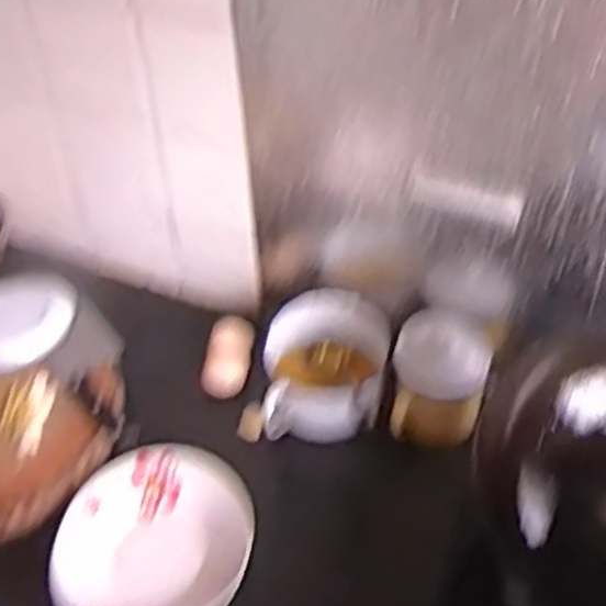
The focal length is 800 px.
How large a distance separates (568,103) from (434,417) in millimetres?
388

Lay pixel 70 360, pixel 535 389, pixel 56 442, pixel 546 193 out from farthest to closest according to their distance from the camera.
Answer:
pixel 70 360
pixel 56 442
pixel 546 193
pixel 535 389

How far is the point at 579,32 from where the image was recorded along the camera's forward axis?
652 mm

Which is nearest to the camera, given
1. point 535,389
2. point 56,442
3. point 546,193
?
point 535,389

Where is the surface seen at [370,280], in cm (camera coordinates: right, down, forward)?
(8.1, -2.8, 97.5)

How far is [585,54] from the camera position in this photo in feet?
2.18

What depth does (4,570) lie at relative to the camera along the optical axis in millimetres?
1302

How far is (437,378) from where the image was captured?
89.4cm

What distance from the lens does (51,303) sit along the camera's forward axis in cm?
98.4

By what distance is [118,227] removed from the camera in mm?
1076

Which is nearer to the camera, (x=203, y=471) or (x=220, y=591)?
(x=220, y=591)

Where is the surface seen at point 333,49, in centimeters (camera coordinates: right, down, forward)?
(3.0, -24.9, 77.2)

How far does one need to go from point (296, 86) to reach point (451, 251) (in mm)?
251

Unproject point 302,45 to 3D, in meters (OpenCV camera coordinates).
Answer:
(-0.001, -0.258, 0.787)

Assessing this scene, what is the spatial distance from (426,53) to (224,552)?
0.52 m

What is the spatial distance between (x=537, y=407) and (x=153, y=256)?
562 millimetres

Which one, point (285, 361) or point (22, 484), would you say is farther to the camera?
point (285, 361)

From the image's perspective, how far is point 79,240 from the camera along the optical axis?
3.676ft

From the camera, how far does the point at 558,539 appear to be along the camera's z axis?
75.6cm

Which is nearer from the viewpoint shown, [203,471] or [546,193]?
[546,193]

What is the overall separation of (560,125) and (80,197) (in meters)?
0.65

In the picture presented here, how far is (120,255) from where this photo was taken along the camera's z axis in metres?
1.10

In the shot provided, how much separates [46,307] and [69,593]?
1.111 ft
